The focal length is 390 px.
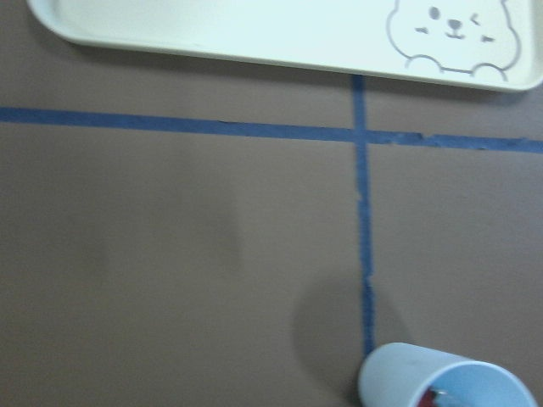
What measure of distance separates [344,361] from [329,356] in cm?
1.1

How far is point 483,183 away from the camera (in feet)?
0.990

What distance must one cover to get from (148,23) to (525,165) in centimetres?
30.2

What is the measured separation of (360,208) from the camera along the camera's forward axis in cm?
28.5

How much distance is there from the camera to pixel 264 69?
0.284 m

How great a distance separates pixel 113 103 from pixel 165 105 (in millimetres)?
34

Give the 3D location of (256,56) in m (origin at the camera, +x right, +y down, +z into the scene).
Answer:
(-0.011, -0.104, 0.275)

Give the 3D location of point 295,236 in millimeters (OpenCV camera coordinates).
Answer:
(17, 22, 277)

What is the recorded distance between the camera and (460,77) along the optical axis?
0.304 metres

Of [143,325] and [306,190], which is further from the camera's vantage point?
[306,190]

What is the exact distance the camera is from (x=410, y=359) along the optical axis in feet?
0.763

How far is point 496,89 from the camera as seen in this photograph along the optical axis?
30.3 centimetres

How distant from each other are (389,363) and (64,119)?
0.261 meters

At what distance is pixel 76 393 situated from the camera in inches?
9.75

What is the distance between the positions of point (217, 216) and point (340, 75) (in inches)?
5.42

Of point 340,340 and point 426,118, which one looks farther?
point 426,118

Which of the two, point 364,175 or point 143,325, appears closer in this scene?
point 143,325

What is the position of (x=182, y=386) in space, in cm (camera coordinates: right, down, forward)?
(-5.8, 11.8, 25.7)

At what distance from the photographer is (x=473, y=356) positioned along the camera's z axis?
288 mm

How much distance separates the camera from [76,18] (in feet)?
0.872

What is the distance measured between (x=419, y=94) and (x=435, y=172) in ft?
0.199
